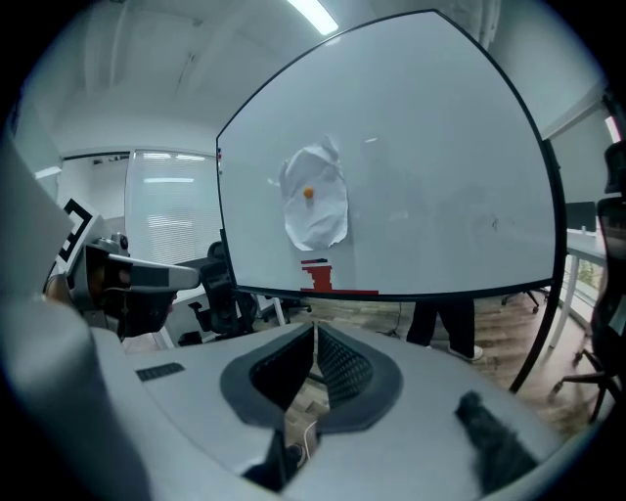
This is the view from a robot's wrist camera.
z offset the spot at pixel 252,265 from the paper at 316,199: 217 mm
lens-to-spot at pixel 252,176 distance: 522 mm
distance from camera to the spot at pixel 236,307: 1137 mm
the spot at pixel 252,265–the paper at 316,199 distance: 406 mm
the spot at pixel 195,263 camera distance: 1404 mm
